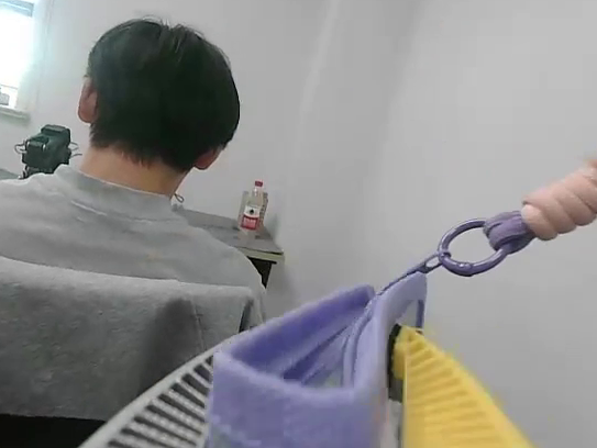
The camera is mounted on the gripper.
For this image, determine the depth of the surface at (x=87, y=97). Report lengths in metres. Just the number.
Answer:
0.593
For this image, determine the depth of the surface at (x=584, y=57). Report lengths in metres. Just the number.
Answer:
1.005
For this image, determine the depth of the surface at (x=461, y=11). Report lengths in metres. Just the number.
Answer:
1.561
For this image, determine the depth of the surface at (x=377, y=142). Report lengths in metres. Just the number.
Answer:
1.877
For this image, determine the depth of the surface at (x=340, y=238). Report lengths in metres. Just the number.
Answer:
1.914
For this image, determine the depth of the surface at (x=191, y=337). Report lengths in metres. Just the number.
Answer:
0.533
